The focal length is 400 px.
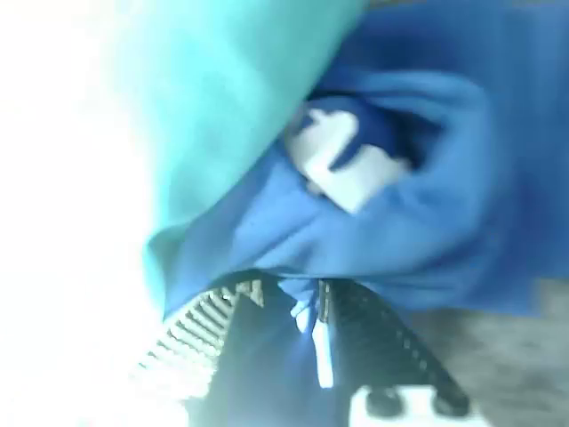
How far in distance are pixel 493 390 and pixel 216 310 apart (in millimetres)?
121

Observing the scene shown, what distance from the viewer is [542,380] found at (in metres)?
0.15

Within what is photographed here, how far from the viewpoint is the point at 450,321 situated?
0.16m

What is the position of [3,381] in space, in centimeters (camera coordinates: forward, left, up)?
(21.8, 15.3, -9.1)

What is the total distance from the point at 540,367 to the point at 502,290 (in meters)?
0.05

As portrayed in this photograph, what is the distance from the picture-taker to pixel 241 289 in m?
0.11

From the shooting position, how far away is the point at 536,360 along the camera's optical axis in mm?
152

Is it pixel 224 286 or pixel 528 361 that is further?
pixel 528 361

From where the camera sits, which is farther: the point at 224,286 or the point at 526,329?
the point at 526,329

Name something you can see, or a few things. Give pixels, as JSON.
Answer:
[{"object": "teal shirt", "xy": [230, 98]}, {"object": "blue shirt", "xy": [400, 205]}, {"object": "white label", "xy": [356, 185]}]

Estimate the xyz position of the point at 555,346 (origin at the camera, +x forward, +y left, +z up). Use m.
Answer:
(0.150, -0.101, -0.049)

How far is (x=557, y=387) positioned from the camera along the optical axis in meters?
0.15

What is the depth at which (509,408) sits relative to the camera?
0.16 m

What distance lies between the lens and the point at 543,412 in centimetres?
15.4

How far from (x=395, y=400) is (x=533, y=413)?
11.9 cm

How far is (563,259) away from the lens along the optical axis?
0.13 m

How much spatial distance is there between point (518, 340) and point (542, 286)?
0.02 metres
